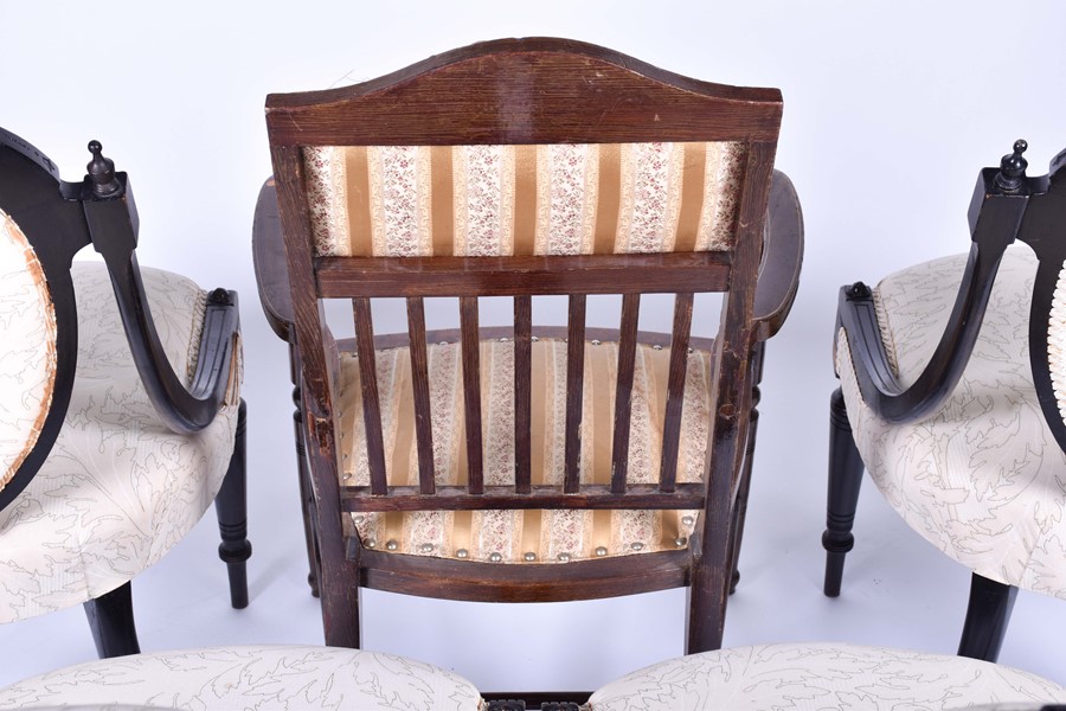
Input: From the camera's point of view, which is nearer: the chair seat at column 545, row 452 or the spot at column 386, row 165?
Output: The spot at column 386, row 165
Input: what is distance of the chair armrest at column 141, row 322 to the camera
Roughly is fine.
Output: 227 centimeters
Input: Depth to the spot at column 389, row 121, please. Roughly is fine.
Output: 201 centimeters
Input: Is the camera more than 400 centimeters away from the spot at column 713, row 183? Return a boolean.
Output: False
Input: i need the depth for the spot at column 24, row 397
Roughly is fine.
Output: 218 centimeters
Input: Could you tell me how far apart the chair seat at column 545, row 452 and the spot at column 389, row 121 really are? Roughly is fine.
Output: 61 centimeters
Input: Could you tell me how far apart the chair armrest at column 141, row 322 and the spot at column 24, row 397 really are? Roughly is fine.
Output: 16 centimeters
